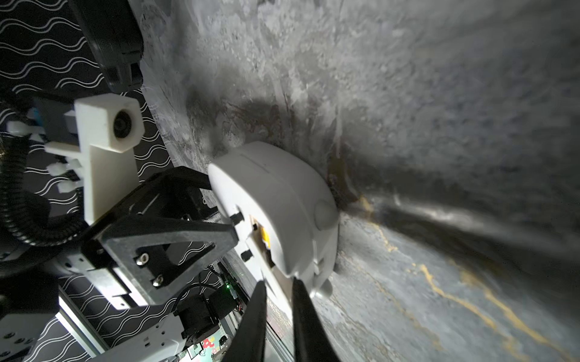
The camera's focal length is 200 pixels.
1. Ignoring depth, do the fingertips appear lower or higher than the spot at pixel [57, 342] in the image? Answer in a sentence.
The fingertips are higher in the image.
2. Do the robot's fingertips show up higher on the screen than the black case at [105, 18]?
No.
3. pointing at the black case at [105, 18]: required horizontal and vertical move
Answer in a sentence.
The alignment correction needed for the black case at [105, 18] in the tool frame is 246 mm left and 148 mm up.
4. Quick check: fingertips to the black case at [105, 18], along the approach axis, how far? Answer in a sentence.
In the gripper's forward direction, the gap from the tips to the black case at [105, 18] measures 279 mm.
